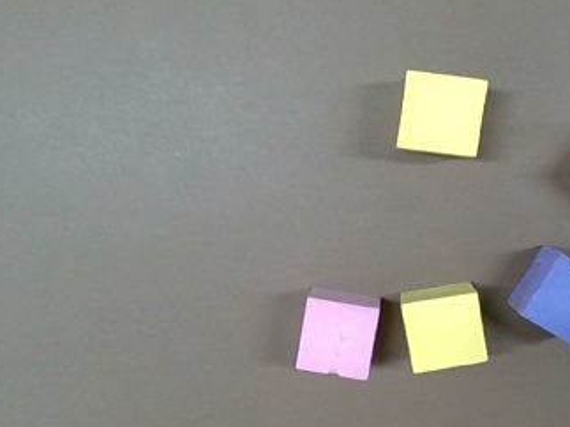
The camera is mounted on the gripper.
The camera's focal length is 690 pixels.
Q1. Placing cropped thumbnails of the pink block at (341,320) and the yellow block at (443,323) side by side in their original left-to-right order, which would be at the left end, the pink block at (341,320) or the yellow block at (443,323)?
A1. The pink block.

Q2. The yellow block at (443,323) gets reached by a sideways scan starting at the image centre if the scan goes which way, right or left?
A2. Right.

